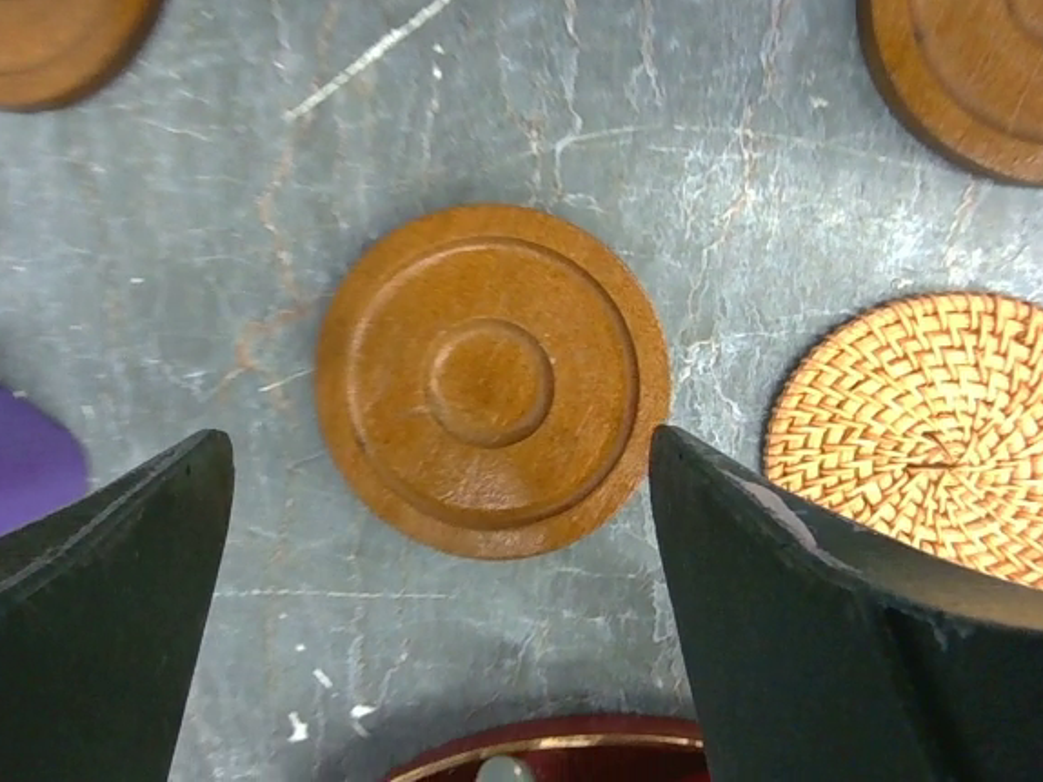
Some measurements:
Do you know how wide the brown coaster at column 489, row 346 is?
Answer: 4.2 in.
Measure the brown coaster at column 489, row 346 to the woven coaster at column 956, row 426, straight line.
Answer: 5.4 in.
